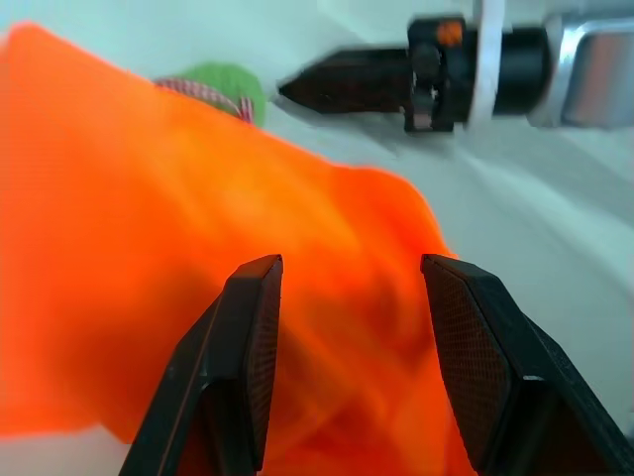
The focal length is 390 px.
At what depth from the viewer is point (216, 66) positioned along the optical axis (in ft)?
0.75

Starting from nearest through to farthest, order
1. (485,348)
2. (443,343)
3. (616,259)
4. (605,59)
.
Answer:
(485,348)
(443,343)
(605,59)
(616,259)

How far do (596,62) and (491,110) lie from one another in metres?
0.05

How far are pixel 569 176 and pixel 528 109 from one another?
0.377ft

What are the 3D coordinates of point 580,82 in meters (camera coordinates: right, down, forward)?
(0.124, -0.074, 0.183)

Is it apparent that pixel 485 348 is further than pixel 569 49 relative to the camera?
No

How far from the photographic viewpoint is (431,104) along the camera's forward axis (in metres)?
0.20

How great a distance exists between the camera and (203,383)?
5.9 cm

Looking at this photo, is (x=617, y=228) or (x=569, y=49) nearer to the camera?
(x=569, y=49)

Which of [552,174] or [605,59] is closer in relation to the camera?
[605,59]

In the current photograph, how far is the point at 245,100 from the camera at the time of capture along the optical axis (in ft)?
0.71

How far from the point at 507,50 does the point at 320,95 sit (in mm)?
98

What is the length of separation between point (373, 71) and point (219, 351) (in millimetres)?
184

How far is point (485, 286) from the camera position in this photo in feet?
0.25

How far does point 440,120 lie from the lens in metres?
0.21

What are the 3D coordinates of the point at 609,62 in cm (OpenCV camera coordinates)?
(13.2, -8.0, 17.5)

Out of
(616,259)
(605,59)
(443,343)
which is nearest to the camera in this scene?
(443,343)

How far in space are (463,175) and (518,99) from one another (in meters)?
0.06

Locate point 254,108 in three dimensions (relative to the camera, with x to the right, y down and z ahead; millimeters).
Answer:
(-35, -74, 219)

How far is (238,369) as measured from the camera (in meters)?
0.06

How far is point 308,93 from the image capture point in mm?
228

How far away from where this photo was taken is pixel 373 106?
0.22 meters

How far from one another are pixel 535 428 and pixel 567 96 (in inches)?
7.19
